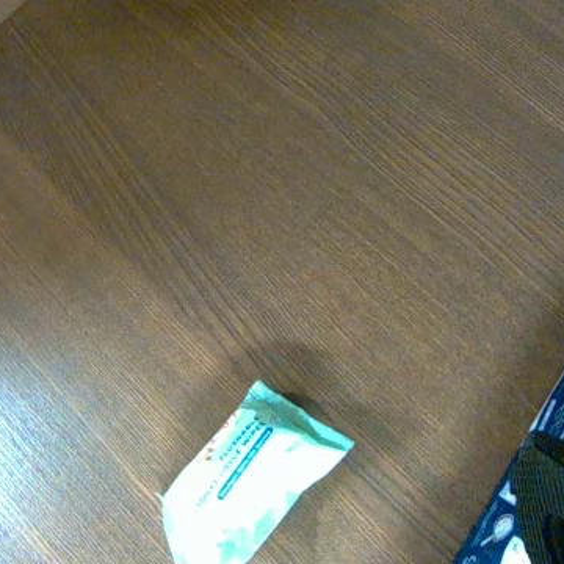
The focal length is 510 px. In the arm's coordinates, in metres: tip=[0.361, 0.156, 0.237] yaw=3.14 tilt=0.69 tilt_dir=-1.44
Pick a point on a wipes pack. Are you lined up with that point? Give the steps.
Wipes pack: pixel (271, 451)
Spot straight below the gripper: (304, 421)
Offset right in the picture ≈ -0.018 m
Offset up in the picture ≈ -0.016 m
Picture right, in the arm's axes = (cos(yaw), sin(yaw)) = (cos(3.14), sin(3.14)) = (-1.000, 0.002)
Picture up, in the arm's axes = (-sin(yaw), cos(yaw)) = (-0.002, -1.000)
Move = offset right · picture right + offset up · picture up = -0.018 · (-1.000, 0.002) + (-0.016) · (-0.002, -1.000) = (0.018, 0.016) m
Goal = tip + move = (0.361, 0.156) + (0.018, 0.016) = (0.379, 0.172) m
Distance to move = √(0.018² + 0.016²) = 0.024 m
Lined up (within 0.02 m)? 0.024 ≥ 0.02, so no
